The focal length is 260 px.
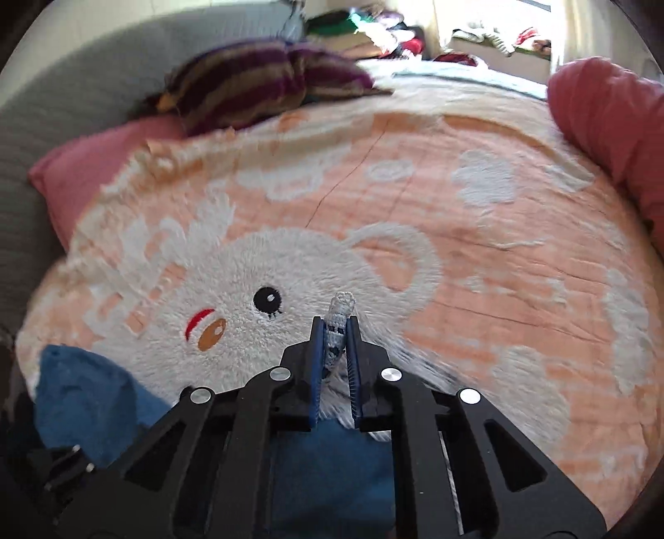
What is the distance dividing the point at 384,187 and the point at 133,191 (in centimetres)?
52.9

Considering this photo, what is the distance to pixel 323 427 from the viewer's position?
0.456 feet

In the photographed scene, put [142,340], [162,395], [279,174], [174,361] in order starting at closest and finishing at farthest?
1. [162,395]
2. [174,361]
3. [142,340]
4. [279,174]

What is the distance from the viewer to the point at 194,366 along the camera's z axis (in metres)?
0.192

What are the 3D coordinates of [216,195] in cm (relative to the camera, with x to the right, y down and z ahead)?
(-18.6, -11.2, 37.5)

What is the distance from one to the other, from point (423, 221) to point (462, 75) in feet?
3.294

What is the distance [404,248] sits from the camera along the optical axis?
0.241m

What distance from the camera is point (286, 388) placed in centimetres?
7.5

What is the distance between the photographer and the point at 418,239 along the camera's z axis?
24.5cm

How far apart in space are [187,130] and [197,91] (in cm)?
10.7

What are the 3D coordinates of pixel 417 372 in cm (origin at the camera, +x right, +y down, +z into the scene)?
(6.3, 7.9, 16.7)

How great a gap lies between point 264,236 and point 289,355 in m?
0.212

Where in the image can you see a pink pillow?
(83, 166)

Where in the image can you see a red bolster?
[614, 120]

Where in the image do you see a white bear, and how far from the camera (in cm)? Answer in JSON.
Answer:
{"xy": [257, 290], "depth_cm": 23.6}

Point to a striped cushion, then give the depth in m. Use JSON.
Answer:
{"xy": [257, 87], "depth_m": 0.491}

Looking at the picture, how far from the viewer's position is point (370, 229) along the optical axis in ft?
0.865

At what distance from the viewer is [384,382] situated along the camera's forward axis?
2.95 inches

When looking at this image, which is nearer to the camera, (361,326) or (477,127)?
(361,326)

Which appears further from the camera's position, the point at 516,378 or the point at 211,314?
the point at 211,314

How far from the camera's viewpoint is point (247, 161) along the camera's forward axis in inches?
16.05
